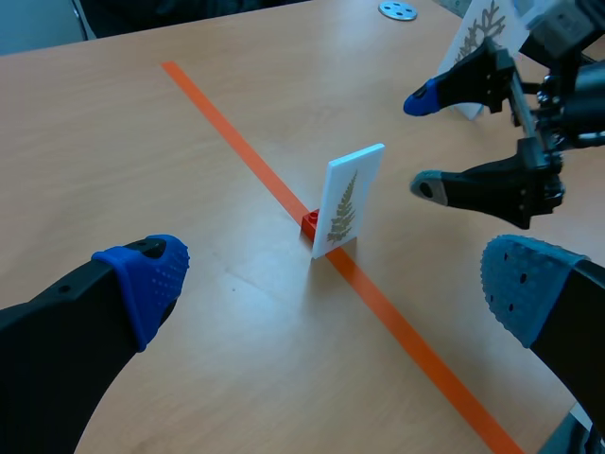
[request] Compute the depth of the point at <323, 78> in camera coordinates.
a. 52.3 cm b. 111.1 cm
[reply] a. 52.3 cm
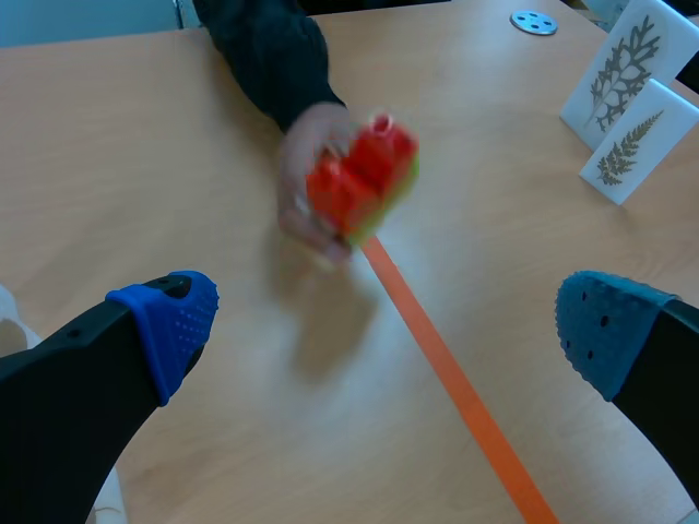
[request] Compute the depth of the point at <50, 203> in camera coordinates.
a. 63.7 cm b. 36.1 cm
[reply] b. 36.1 cm
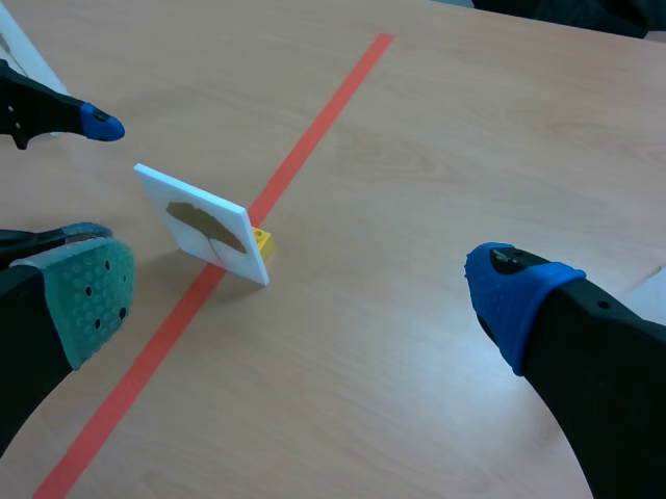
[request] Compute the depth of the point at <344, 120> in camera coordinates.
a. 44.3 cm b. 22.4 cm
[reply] a. 44.3 cm
